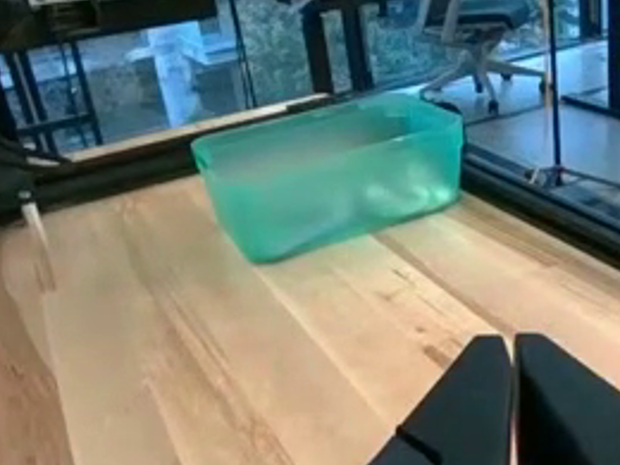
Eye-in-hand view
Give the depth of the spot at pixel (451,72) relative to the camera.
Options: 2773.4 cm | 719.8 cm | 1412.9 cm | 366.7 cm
366.7 cm
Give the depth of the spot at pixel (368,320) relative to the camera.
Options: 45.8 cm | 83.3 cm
45.8 cm
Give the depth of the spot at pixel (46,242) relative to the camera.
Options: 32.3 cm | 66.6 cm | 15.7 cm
66.6 cm
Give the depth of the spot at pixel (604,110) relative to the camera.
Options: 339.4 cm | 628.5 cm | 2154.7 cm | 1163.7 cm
339.4 cm
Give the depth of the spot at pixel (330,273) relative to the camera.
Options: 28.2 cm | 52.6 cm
52.6 cm
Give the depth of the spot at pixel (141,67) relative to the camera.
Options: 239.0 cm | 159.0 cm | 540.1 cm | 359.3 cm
359.3 cm
